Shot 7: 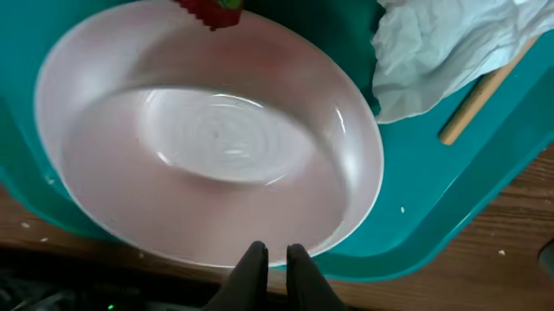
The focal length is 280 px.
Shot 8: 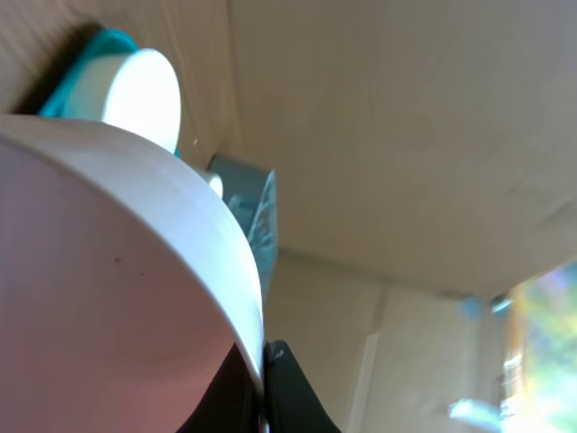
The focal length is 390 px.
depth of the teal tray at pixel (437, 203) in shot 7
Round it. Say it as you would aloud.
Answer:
Eighteen centimetres
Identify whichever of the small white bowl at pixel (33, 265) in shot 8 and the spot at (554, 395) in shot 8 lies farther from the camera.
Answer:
The spot at (554, 395) in shot 8
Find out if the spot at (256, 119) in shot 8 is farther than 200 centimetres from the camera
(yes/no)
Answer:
No
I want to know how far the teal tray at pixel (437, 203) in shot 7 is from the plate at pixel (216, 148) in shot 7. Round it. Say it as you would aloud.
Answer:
Fifteen centimetres
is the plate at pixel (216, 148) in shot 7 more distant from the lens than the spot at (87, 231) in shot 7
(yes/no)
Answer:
No
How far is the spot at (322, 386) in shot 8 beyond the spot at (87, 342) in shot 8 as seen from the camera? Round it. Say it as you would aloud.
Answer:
One hundred seven centimetres
